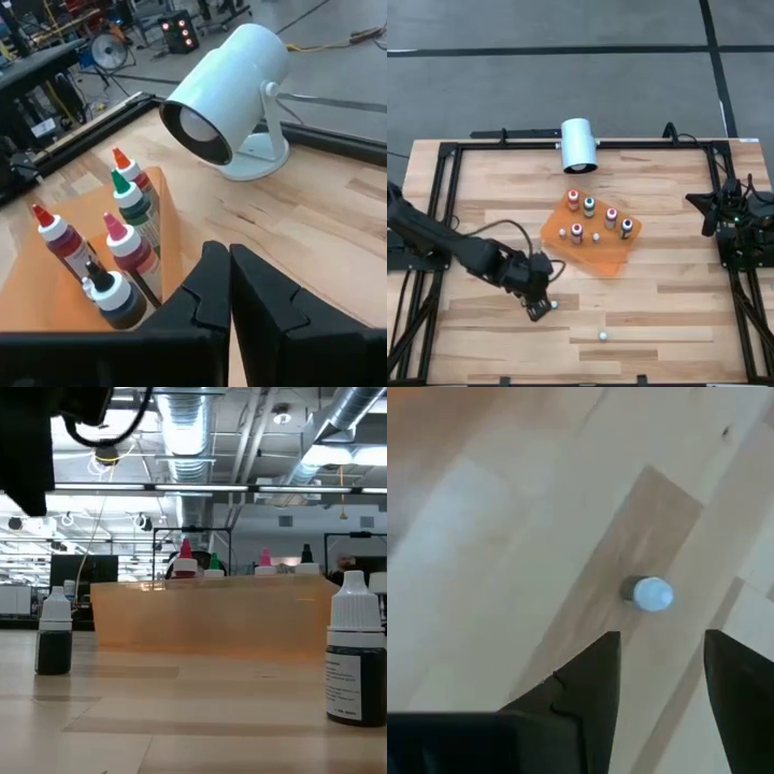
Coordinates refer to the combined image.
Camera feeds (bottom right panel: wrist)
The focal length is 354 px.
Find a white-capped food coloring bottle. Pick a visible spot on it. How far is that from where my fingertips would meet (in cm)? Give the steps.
Where the fingertips would meet: pixel (666, 648), depth ≈ 11.0 cm
White-capped food coloring bottle: pixel (652, 592), depth ≈ 18.3 cm
Ahead = object depth - fingertip depth = 18.3 - 11.0 = 7.3 cm
Right of the fingertips ≈ 0.0 cm
Down from the fingertips ≈ -1.6 cm
Total distance = √(ahead² + right² + down²) = √(7.3² + 0.0² + (-1.6)²) = 7.5 cm
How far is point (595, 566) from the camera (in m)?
0.212
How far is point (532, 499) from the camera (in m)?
0.199
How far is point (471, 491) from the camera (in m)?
0.189
